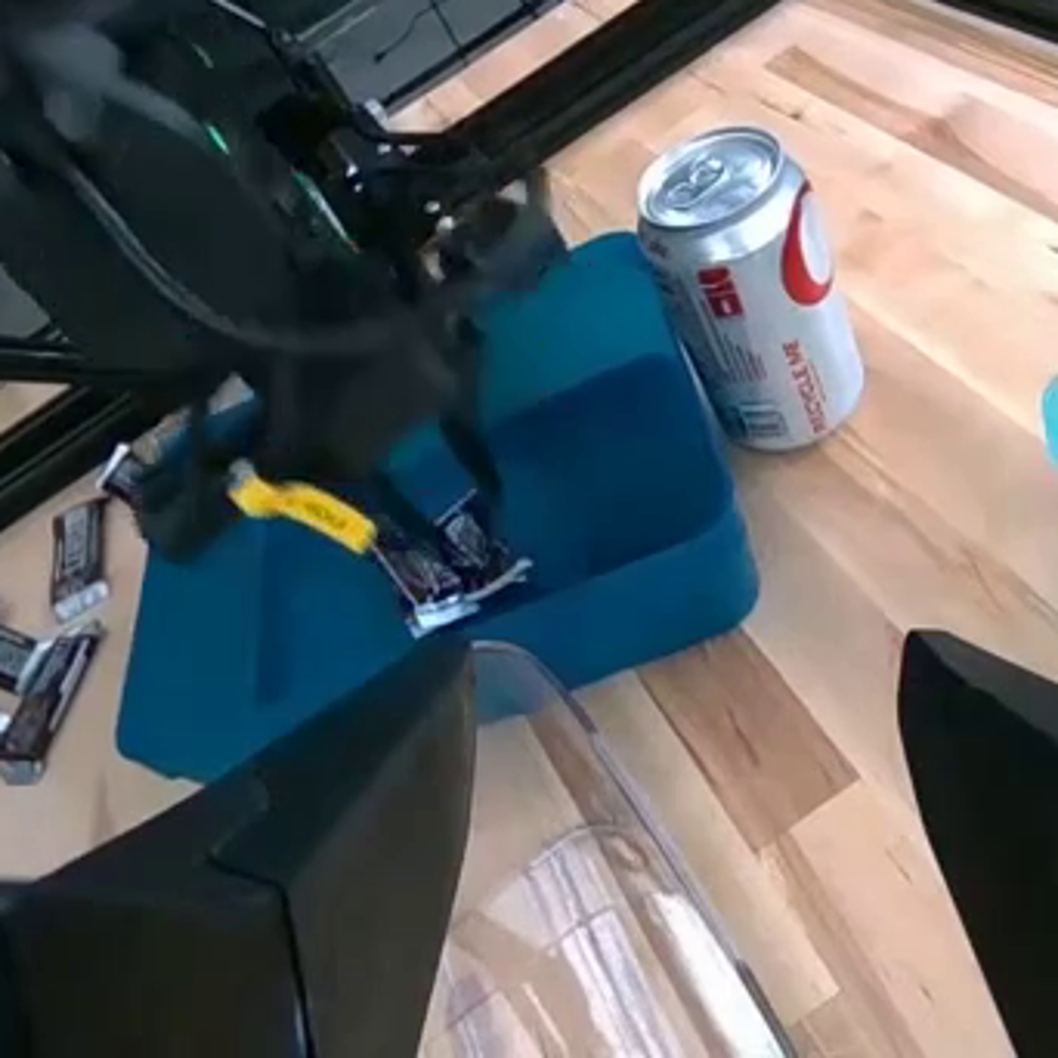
> For a two-finger grasp, how wide is the silver can? No need to be exact. Say it as you would aloud.
six centimetres
> Which has more distance from the camera: the blue tray at [267, 626] or the silver can?
the blue tray
> Measure the silver can for me, longest side. No need to be exact. Say it as you would aloud.
thirteen centimetres
